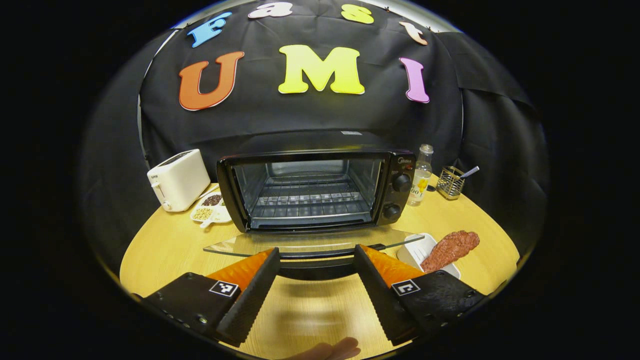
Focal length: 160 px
The camera sees pixel 355,103 at a depth of 51cm.
The straight-line distance between pixel 355,103 and pixel 261,147 is 44cm.
From where the picture was taken, pixel 365,299 is about 17cm away.
The depth of pixel 327,157 is 22cm.
Of pixel 268,162 and pixel 198,227, the lower depth value goes to pixel 268,162.
Comparing how far pixel 261,147 and pixel 278,156 are from the camera, the nearer is pixel 278,156.
A straight line from pixel 198,227 to pixel 365,299 would be 40cm long.
The real-world distance between pixel 268,162 and pixel 327,157 is approximately 8cm.
